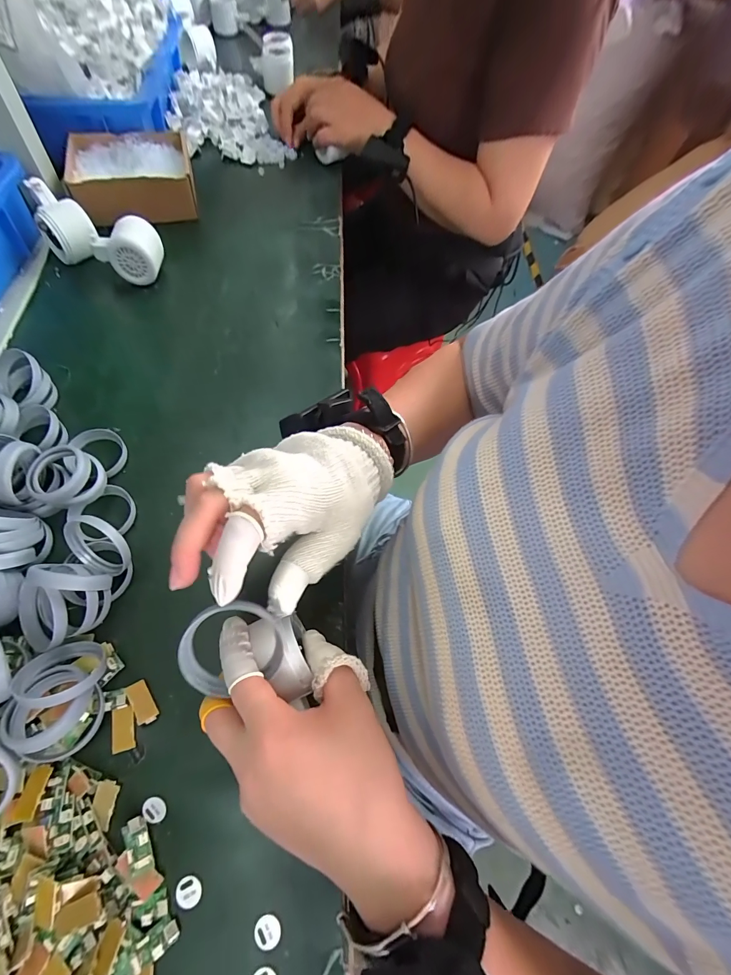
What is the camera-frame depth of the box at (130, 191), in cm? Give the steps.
Opposite edges: (63, 180), (194, 180)
Actual size parallel to the image plane ≈ 19.6 cm
Size in the image = 194 - 63 = 131 px
Focal length ≈ 360 px
Distance from the camera = focal length × actual size / size in the image = 360 × 19.6 / 131 = 53.9 cm
